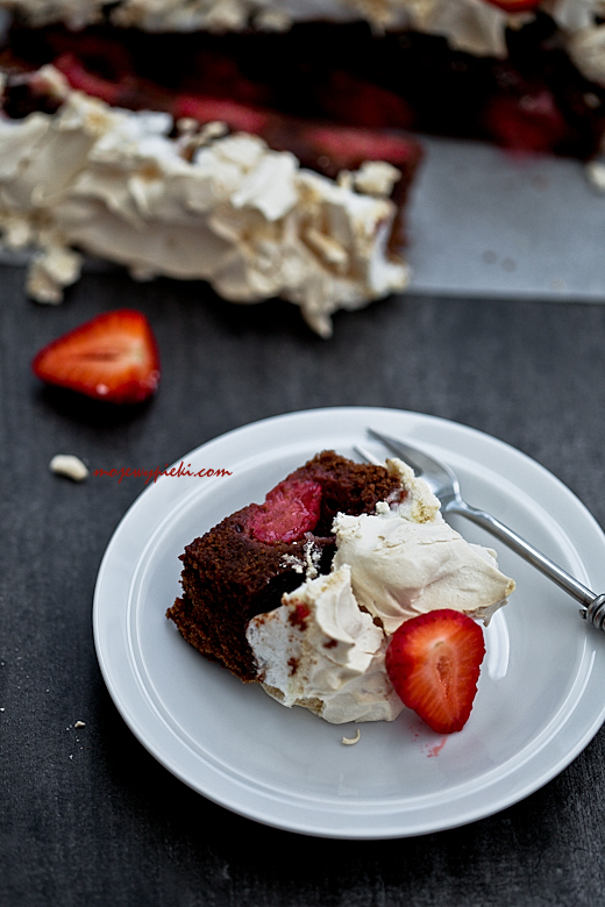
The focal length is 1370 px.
Query: How wide is the strawberry half at (438, 666) from the gripper's point of view?
Result: 2.6 cm
Query: Find the true width of the fork tine at (404, 452).
Result: 0.4 cm
Query: Find the distance between the chocolate brownie cake at (269, 554) and the camera.
Result: 40.7 cm
Query: What is the depth value of the fork tine at (404, 452)?
Result: 45.9 cm
